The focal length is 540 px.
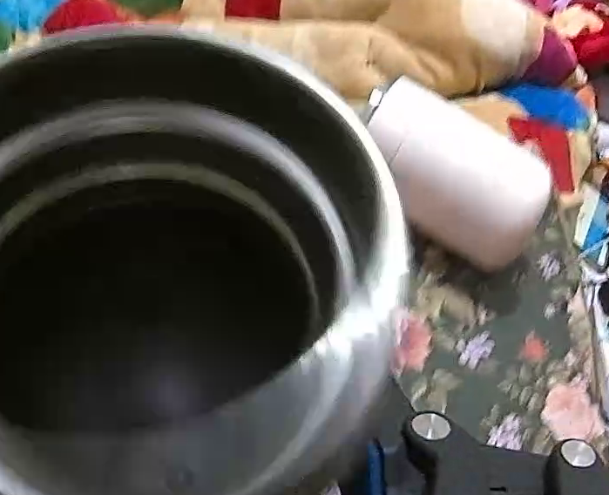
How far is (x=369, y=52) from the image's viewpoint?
0.673 meters

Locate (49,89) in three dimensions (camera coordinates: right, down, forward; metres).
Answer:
(-0.045, -0.029, 0.086)

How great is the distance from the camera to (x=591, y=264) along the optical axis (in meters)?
0.746

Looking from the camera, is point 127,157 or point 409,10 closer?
point 127,157

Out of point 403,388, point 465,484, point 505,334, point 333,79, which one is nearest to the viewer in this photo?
point 465,484

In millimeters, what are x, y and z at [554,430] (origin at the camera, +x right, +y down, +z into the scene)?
(171, 121, 312)

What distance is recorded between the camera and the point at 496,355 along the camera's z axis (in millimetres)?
339

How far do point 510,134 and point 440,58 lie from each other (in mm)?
146

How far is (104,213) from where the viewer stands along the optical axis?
0.106m

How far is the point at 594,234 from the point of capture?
80.1 centimetres

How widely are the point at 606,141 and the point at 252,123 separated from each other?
44.91 inches

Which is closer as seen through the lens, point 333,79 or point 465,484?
point 465,484

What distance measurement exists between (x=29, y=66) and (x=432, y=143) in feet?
0.961

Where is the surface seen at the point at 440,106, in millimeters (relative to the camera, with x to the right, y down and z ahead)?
(97, -92, 353)

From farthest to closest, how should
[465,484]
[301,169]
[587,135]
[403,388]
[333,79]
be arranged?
1. [587,135]
2. [333,79]
3. [403,388]
4. [301,169]
5. [465,484]

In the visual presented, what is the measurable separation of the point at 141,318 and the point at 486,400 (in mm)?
265

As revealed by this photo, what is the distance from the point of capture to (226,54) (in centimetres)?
9.1

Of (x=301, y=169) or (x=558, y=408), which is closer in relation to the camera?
(x=301, y=169)

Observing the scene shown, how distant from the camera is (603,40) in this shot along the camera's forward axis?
3.067 ft

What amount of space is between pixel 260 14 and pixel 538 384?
0.630m

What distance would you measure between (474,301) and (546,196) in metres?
0.086

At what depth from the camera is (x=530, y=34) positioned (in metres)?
0.730

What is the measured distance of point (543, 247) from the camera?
49.0 centimetres
